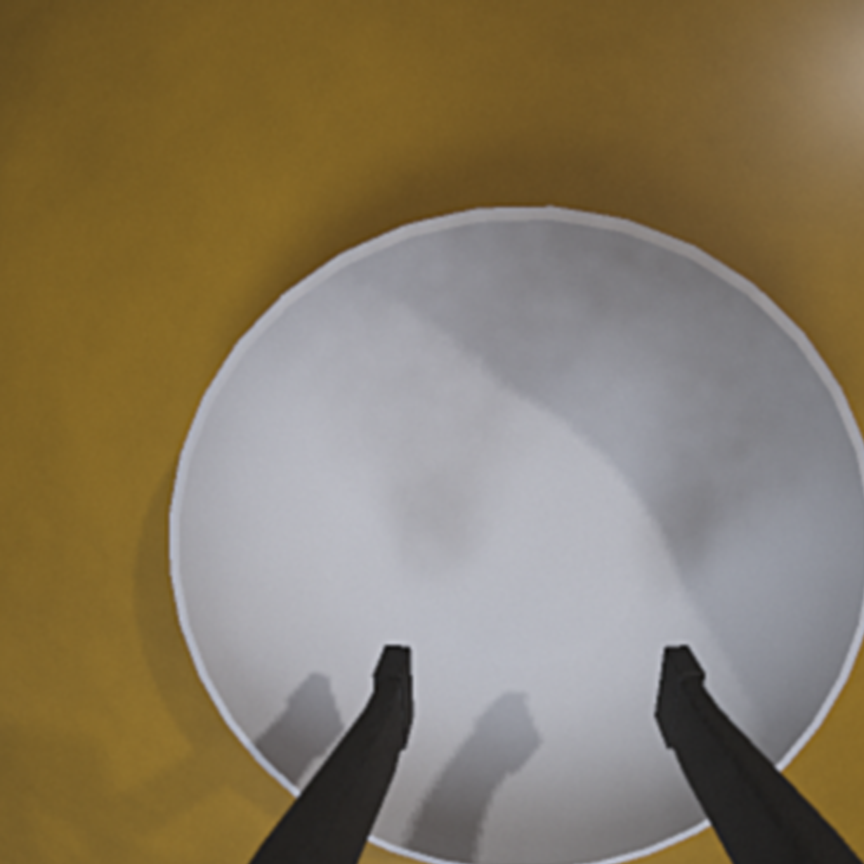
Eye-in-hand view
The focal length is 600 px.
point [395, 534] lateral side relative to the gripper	left
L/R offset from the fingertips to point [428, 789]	left 1.3 inches
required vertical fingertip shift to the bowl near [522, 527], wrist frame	up 1.2 inches
